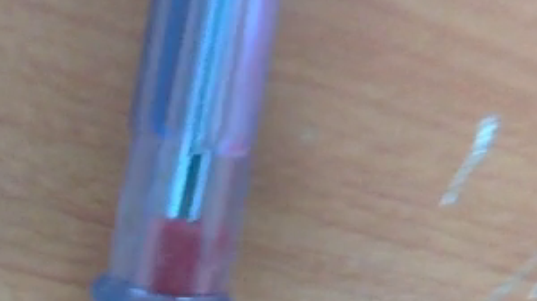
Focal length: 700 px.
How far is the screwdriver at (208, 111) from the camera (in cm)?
12.0
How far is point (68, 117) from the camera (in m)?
0.124
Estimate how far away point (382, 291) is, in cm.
13.4
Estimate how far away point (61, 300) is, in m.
0.125
